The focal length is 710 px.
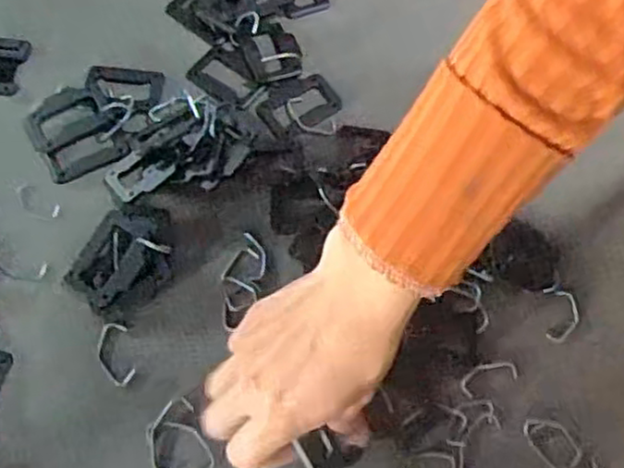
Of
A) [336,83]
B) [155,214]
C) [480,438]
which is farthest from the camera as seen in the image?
[336,83]

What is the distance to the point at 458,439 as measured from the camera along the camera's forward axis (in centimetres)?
39.8

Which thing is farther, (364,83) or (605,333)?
(364,83)

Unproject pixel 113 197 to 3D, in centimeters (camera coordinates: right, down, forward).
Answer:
(-12.5, -2.3, 45.0)

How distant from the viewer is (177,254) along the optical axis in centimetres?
43.5

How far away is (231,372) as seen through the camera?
0.359m

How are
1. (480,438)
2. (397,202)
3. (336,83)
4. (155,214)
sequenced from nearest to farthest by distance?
(397,202), (480,438), (155,214), (336,83)

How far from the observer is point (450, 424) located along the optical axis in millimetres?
401

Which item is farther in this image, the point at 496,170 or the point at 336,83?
the point at 336,83

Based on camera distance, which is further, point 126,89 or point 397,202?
point 126,89

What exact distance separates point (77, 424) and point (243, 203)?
16.0 cm

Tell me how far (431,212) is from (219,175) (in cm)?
19.2

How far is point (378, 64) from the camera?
49.9 cm

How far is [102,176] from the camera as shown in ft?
1.496

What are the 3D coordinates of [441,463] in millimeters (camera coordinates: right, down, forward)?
(72, 128, 394)

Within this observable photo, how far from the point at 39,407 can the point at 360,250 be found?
223 mm

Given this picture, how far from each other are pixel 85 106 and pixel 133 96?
0.031 metres

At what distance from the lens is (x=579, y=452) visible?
39.5 cm

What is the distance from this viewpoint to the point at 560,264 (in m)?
0.437

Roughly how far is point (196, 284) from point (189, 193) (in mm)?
57

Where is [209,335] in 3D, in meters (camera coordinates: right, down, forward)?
(-0.060, 0.060, 0.421)

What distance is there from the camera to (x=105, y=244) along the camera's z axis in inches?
16.91

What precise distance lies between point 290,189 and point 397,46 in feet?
0.459
